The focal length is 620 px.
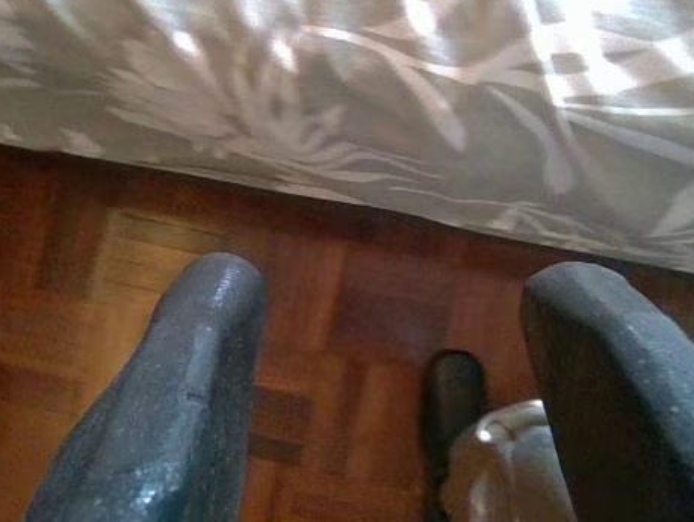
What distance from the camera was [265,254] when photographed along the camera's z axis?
68.5cm

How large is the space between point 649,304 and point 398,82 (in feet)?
0.771

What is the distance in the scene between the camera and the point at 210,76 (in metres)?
0.316

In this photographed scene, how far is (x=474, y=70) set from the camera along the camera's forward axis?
0.281 meters

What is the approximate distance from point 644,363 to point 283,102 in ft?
0.925

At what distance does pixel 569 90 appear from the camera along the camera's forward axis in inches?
11.26

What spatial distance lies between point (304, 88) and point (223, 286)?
0.784 ft

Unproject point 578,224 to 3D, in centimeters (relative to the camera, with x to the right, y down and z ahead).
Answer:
(16.6, -2.6, 43.4)

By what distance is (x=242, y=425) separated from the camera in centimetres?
8.7

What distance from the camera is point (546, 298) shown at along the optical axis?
97mm

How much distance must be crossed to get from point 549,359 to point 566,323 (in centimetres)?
1.1

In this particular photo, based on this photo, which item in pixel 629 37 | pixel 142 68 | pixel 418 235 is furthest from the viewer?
pixel 418 235

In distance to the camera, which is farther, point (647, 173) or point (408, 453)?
point (408, 453)

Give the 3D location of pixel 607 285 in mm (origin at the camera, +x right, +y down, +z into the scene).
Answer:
(38, 4, 88)

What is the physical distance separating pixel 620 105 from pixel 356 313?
0.433 m

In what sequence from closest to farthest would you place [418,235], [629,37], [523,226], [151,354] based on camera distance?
[151,354], [629,37], [523,226], [418,235]

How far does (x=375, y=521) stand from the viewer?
0.686 metres

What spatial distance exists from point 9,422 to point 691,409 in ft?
2.606

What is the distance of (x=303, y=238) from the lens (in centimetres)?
68.2

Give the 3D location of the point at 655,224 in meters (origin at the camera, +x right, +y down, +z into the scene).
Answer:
(0.208, -0.024, 0.407)

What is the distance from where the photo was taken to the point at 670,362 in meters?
0.067

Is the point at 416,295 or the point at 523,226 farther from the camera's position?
the point at 416,295
